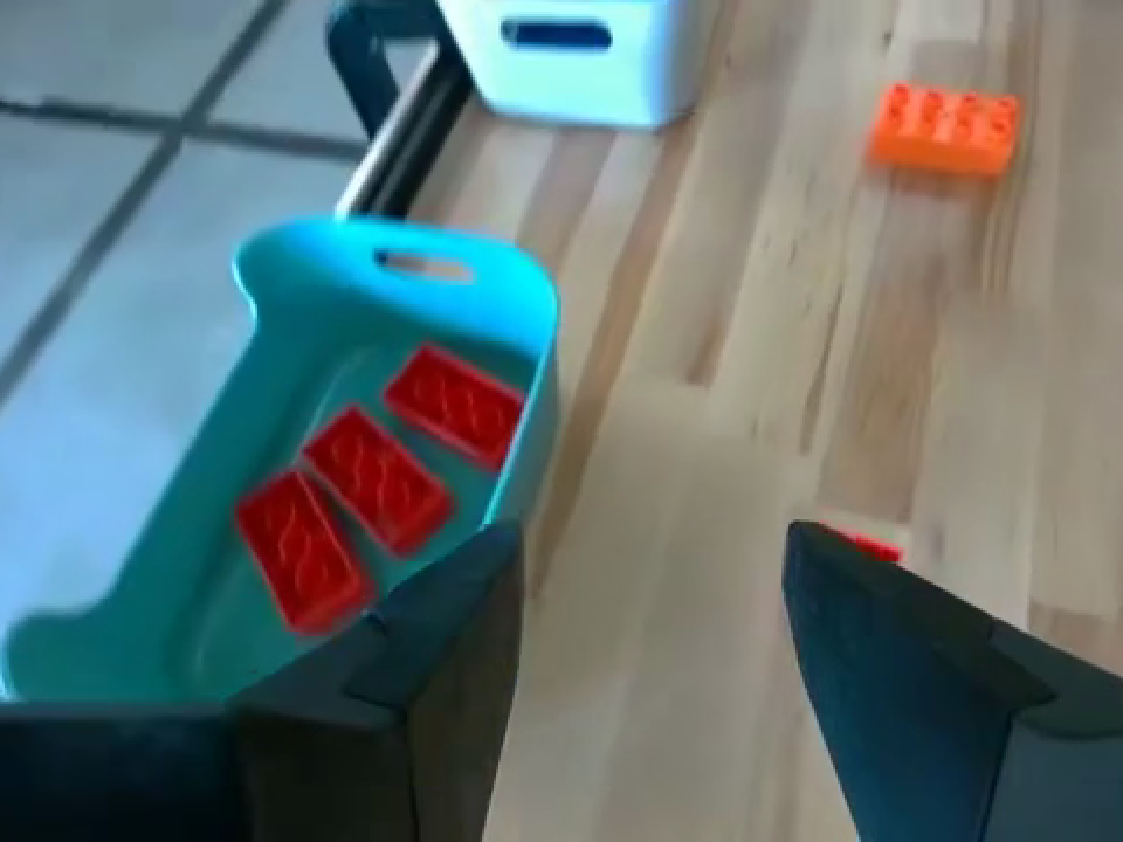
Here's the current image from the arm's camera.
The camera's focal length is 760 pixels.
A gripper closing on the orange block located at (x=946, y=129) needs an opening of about 1.4 inches.
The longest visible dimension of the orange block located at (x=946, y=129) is 2.4 inches.
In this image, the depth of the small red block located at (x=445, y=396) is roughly 12.8 inches.
